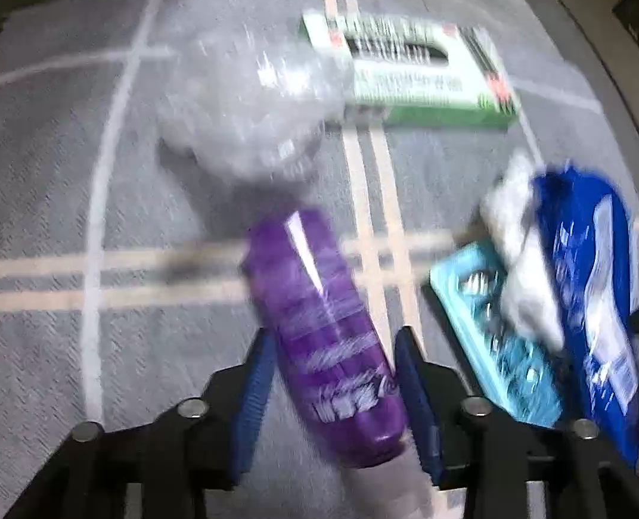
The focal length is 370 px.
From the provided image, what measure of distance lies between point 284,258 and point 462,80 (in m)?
0.152

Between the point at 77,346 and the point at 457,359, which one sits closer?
the point at 77,346

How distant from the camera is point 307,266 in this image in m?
0.115

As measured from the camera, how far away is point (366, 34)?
174 mm

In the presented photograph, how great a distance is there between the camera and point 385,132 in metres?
0.177

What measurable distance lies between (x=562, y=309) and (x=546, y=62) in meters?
0.254

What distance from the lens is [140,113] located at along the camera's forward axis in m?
0.148

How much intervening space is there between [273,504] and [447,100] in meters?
0.203

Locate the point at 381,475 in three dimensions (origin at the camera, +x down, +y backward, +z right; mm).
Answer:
(86, -126, 24)

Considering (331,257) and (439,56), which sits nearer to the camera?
(331,257)

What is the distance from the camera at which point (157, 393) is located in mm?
117

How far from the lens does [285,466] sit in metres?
0.120

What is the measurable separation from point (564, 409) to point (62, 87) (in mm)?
302

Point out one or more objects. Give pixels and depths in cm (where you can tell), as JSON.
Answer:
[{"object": "crumpled clear plastic bag", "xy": [247, 110]}, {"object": "purple bottle", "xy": [331, 331], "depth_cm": 10.9}, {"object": "teal blister pack", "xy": [498, 336], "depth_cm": 14.2}]

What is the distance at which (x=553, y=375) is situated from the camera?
0.140 metres

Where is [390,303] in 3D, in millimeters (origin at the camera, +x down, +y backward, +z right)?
(18, -150, 30)

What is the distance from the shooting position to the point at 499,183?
7.33 inches

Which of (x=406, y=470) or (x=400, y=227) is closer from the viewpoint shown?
(x=406, y=470)
